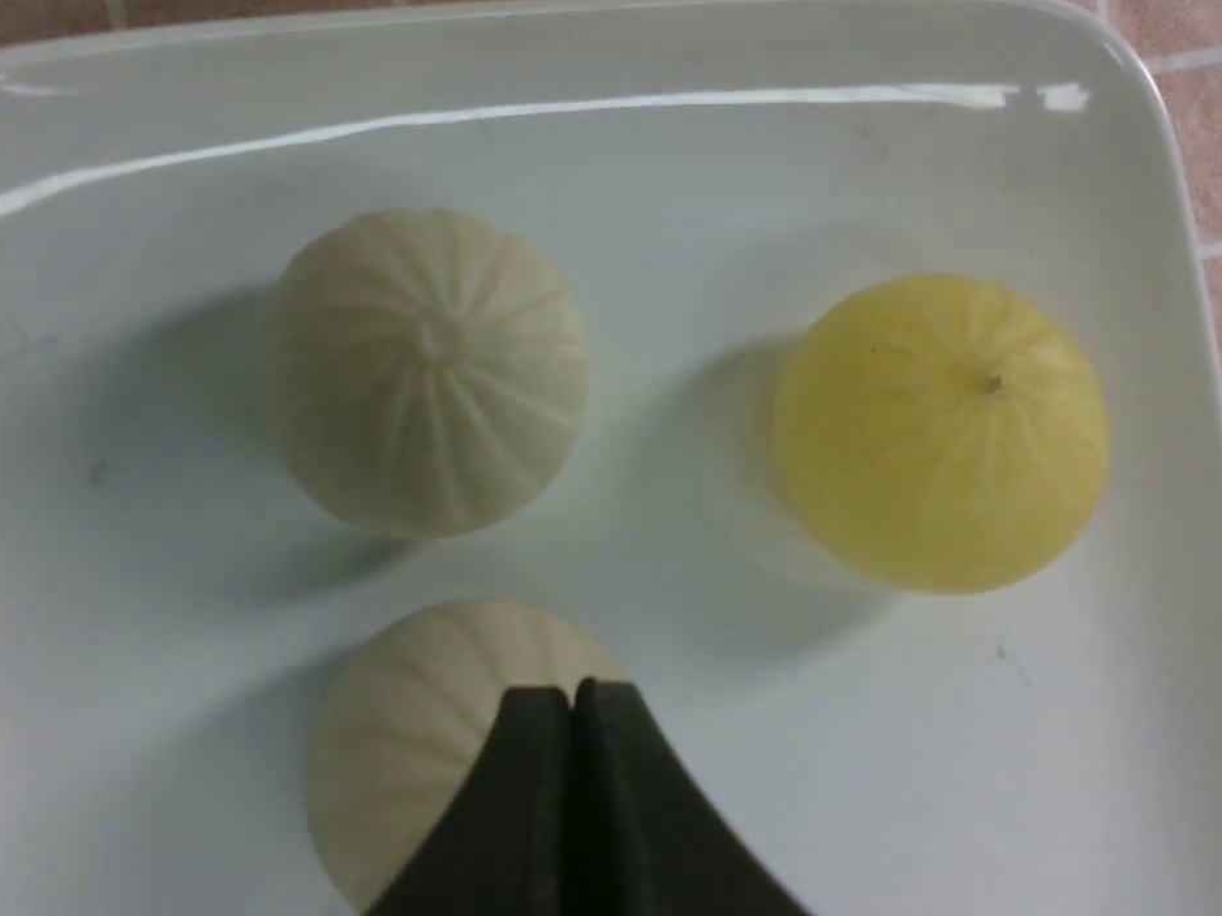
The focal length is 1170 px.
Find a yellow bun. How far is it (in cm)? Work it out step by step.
Location: (941, 435)
Opposite edges: (825, 315), (1057, 558)
Span in pixels = √((1057 - 825)² + (558 - 315)²) = 336 px
Real span ≈ 5.5 cm
Depth = focal length × real span / span in pixels = 1170 × 5.5 / 336 = 19.2 cm
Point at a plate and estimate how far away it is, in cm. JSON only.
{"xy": [7, 525], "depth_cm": 18.8}
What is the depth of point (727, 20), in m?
0.21
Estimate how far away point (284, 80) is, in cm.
19.7
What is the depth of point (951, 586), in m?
0.19
